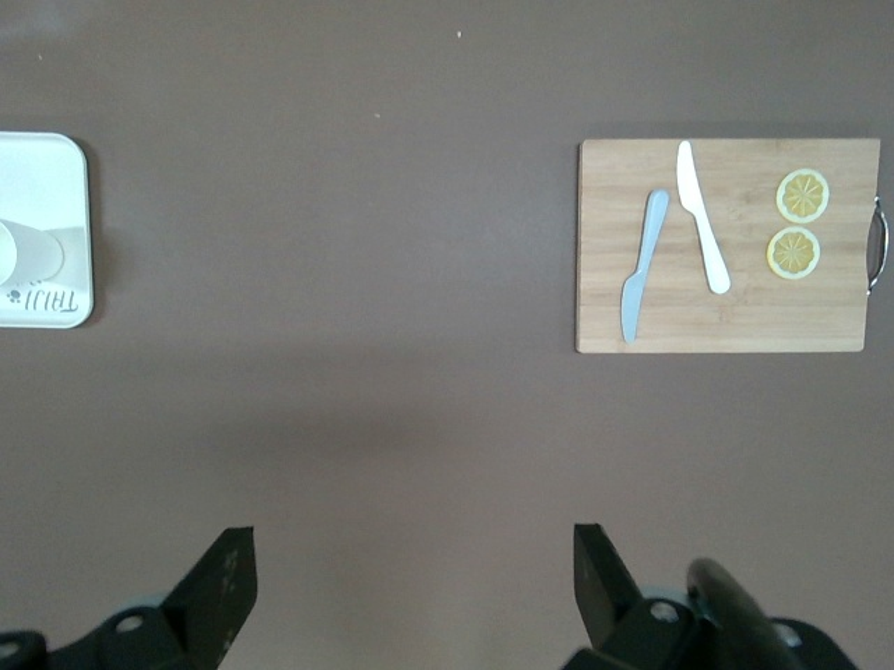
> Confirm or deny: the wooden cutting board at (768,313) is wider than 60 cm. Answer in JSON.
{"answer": false}
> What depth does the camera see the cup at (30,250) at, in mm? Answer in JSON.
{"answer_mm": 587}
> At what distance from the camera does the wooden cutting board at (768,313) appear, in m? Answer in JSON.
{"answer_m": 0.62}
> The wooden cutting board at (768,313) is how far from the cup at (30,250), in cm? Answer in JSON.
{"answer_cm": 83}
